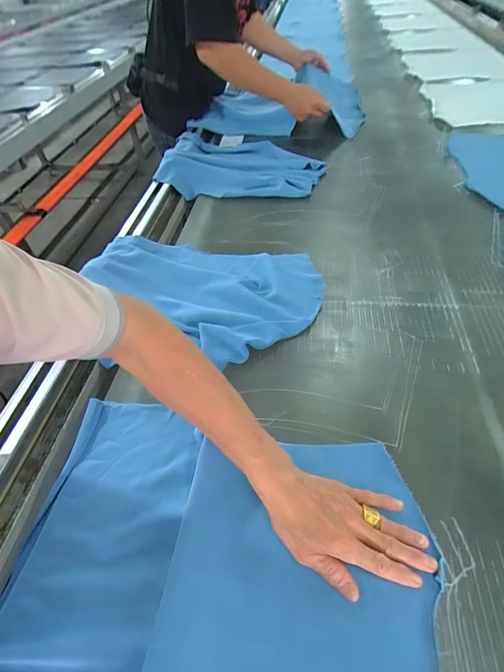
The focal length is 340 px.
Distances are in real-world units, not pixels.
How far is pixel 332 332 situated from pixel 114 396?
0.35 meters

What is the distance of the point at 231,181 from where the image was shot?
0.92m

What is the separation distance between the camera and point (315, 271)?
668 mm

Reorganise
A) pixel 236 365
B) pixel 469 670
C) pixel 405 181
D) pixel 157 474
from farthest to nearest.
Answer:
pixel 405 181 → pixel 236 365 → pixel 157 474 → pixel 469 670

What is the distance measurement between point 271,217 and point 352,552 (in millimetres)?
686

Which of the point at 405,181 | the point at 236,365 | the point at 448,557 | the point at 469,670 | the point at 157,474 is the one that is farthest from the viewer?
the point at 405,181

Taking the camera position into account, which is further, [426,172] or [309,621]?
[426,172]

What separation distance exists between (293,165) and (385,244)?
0.41 m

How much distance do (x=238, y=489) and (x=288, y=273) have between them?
41.9 cm

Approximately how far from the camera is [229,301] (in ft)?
2.04

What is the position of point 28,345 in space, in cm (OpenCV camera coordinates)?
(-16.9, 0.7, 25.6)

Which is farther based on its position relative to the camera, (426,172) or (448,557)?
(426,172)

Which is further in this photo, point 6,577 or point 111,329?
point 6,577

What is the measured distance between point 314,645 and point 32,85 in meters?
2.95

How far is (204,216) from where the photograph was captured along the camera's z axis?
2.778 ft

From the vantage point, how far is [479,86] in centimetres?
142.2

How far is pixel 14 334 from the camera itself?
9.65 inches

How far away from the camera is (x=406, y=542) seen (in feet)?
1.16

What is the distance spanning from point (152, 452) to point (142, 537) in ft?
0.32

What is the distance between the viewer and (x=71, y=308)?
27.8 cm

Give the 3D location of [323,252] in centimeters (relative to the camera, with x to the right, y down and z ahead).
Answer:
(14.7, -17.2, 71.3)

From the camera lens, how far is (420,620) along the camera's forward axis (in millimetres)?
318

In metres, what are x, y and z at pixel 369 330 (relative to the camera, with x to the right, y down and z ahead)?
(0.192, -0.009, 0.565)
